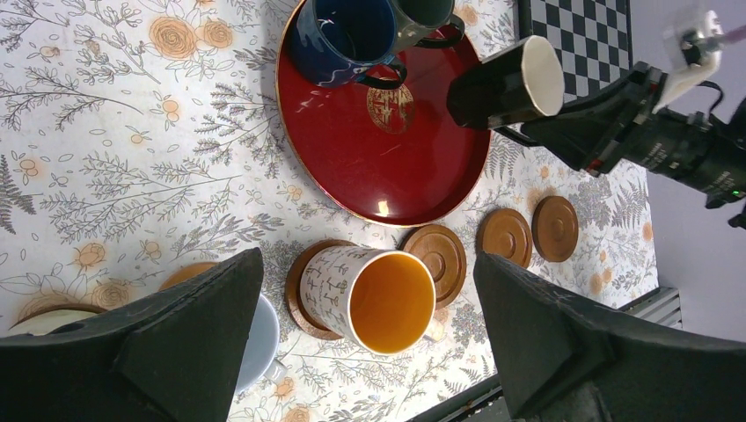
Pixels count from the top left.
Input: fingertips to the dark blue cup at (x=343, y=40) under 11 inches? Yes or no?
Output: No
Input: From the tips of the fingers, how far forward along the approach axis is the patterned white cup at (x=366, y=311)? A rough figure will do.
Output: 4 inches
Input: How far in front of the tool tip does the red tray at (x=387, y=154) sit along the gripper's pointing direction, ignoring sideways offset? A rough figure will do.
Output: 11 inches
Input: The gripper must shift which way to line up with the red tray, left or right?
Output: Right
